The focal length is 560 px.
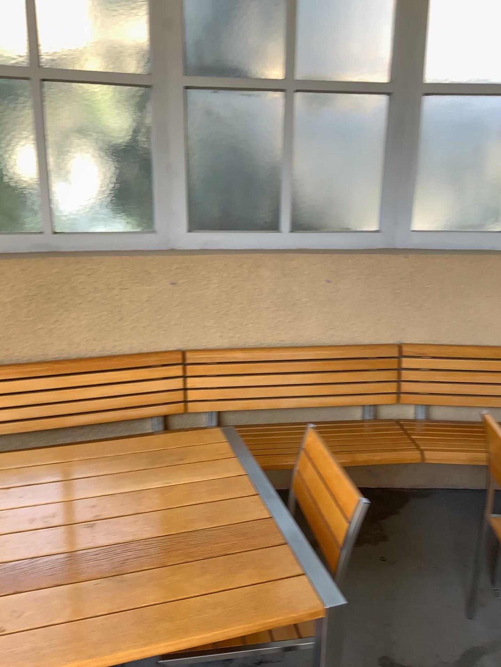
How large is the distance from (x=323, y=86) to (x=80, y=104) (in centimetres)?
112

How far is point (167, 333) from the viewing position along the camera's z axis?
2664 millimetres

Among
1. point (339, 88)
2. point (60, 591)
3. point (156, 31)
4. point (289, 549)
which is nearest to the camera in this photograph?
point (60, 591)

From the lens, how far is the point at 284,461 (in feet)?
7.64

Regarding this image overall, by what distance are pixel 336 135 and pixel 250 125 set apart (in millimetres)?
425

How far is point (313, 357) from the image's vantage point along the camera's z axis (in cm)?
273

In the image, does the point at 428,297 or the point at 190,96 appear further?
the point at 428,297

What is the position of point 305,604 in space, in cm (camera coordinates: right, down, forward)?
(12, 59, 118)

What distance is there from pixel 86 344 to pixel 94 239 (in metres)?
0.48

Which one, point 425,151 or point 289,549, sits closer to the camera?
point 289,549

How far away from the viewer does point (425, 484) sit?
9.71ft

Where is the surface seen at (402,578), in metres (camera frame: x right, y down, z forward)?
(0.63, 1.05, 2.31)

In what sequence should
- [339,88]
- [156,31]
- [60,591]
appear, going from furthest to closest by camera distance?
[339,88]
[156,31]
[60,591]

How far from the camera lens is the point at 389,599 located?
219cm

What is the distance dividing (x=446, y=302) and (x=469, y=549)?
1160 millimetres

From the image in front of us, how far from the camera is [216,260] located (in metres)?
2.62

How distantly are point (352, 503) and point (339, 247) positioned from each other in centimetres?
148

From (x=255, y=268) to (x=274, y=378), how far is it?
54cm

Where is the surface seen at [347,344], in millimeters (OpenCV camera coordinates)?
(494, 90, 2816)

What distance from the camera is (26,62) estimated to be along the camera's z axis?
2.33 meters

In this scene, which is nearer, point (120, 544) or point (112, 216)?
point (120, 544)

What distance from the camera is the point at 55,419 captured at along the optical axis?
8.22ft

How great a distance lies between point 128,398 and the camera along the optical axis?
2.59 metres
